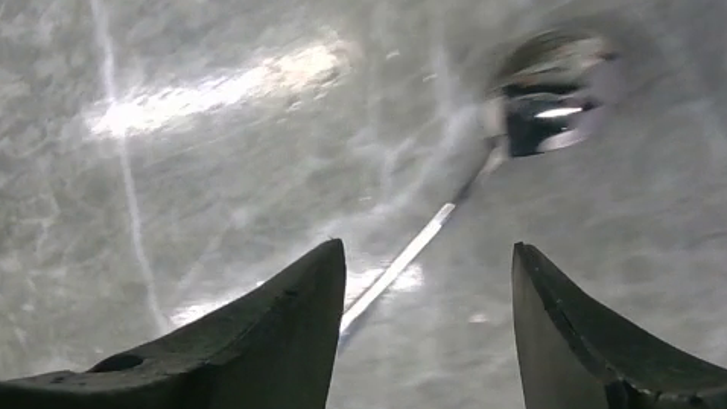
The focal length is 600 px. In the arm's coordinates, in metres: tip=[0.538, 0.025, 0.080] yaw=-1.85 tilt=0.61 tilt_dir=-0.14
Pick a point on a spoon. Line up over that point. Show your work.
Spoon: at (554, 85)
Where the gripper would land: (451, 189)
Offset right in the image ≈ 0.034 m
Offset up in the image ≈ 0.038 m
Image right, in the arm's axes = (cos(yaw), sin(yaw)) = (cos(-1.85), sin(-1.85)) = (-0.276, -0.961)
Image up, in the arm's axes = (-sin(yaw), cos(yaw)) = (0.961, -0.276)
Move = offset right × image right + offset up × image up = 0.034 × (-0.276, -0.961) + 0.038 × (0.961, -0.276) = (0.027, -0.043) m
Goal = tip + move = (0.538, 0.025) + (0.027, -0.043) = (0.565, -0.018) m
Distance to move = √(0.027² + (-0.043)²) = 0.051 m
Lined up to begin with (within 0.02 m)? 0.051 ≥ 0.02, so no
